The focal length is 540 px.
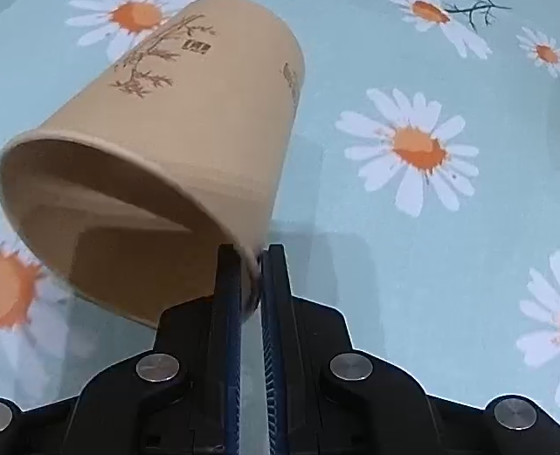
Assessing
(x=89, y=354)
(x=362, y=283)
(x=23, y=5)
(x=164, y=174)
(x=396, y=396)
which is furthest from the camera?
(x=23, y=5)

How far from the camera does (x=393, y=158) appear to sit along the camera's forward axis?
0.20 metres

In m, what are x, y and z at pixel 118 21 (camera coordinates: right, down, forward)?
(-0.071, -0.089, 0.214)

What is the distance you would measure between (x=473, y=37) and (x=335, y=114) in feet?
0.35

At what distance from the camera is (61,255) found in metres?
0.14

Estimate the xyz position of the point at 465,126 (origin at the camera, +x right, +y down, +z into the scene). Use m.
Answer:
(0.081, -0.041, 0.220)

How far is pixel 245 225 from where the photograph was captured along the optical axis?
10.6 centimetres

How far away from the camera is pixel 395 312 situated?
0.555 feet

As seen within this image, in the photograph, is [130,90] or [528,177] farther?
[528,177]

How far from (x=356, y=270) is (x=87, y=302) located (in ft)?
0.28

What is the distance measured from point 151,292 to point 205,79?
60 millimetres

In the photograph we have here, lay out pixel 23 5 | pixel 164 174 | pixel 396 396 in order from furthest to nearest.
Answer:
pixel 23 5 → pixel 164 174 → pixel 396 396

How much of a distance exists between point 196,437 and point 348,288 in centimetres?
10.5

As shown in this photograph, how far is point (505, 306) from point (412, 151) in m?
0.07

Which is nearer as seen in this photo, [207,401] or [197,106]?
[207,401]

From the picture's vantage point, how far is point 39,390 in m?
0.14

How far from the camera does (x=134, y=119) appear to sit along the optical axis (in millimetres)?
99

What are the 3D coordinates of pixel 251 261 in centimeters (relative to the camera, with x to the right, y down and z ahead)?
(-0.6, 0.7, 10.8)

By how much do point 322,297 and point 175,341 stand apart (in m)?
0.09

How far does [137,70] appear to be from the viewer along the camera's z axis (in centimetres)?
11.1

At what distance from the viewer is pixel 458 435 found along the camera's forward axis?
74mm

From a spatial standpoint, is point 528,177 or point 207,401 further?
point 528,177

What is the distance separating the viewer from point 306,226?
179 mm
